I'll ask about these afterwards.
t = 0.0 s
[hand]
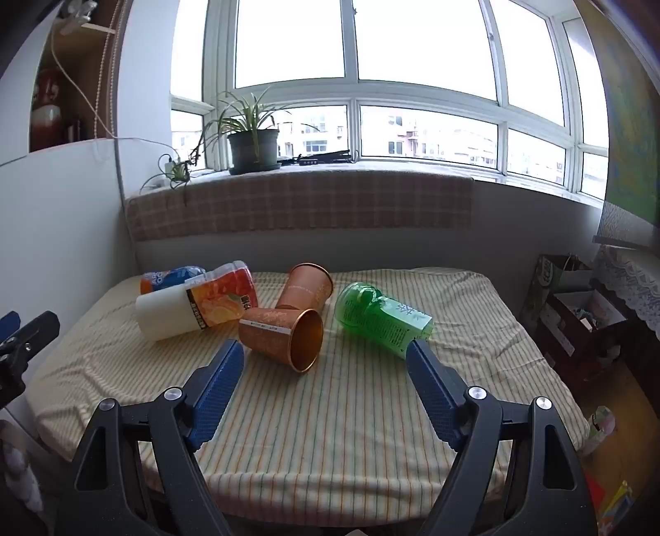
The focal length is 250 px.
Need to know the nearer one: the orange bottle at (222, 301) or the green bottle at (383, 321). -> the green bottle
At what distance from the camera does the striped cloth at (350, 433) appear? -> 203 mm
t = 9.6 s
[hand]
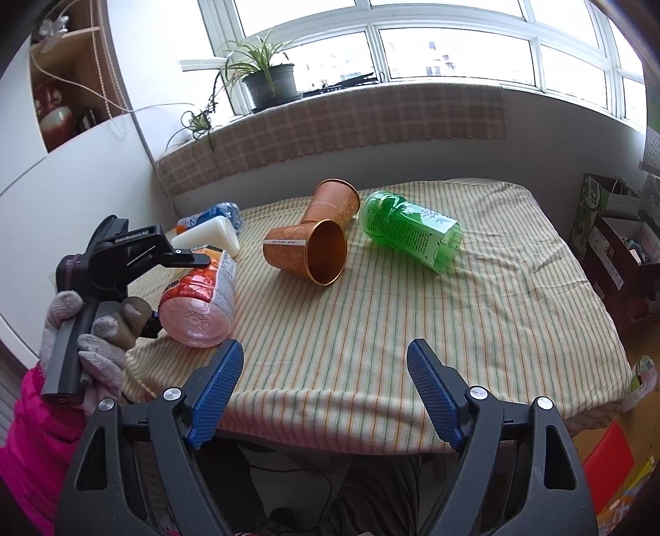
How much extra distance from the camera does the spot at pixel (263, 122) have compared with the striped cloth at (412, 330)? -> 272 mm
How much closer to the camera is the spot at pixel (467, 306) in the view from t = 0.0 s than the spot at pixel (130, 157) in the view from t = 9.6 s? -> 143 mm
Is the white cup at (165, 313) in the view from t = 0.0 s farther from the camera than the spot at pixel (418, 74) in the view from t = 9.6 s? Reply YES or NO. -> NO
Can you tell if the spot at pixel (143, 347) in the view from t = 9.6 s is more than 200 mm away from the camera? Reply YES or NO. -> YES
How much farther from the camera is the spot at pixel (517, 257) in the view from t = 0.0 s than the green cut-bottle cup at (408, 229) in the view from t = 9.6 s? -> 319 mm
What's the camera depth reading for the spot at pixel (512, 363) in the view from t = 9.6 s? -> 159 mm
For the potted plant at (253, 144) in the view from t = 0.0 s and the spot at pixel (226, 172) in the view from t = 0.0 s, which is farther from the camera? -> the spot at pixel (226, 172) in the view from t = 0.0 s
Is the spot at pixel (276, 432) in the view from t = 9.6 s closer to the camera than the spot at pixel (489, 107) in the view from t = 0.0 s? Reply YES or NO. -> YES
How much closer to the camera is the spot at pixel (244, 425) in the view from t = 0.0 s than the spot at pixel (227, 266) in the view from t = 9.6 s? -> 62 mm
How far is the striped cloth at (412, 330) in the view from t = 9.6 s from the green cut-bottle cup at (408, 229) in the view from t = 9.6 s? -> 104 mm
